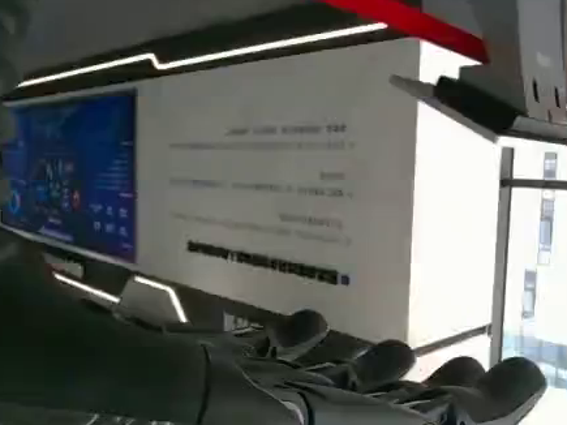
nearer the camera? point <214, 318> or point <305, 72>
Answer in a sentence. Point <305, 72> sits closer.
camera distance: point <402, 155> less than point <449, 106>? Answer yes or no. no
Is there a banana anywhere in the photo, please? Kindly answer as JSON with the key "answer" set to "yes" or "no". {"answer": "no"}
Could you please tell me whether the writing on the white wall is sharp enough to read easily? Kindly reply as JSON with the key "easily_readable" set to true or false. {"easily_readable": false}
what is distance of the spot at <519, 13> to the camera
In meters, please. Answer in a sentence. It's 1.09 metres away.
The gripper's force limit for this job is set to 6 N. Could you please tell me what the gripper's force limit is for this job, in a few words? It is 6 N.
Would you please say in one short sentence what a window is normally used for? A window is normally used to let in daylight and give a view outside.
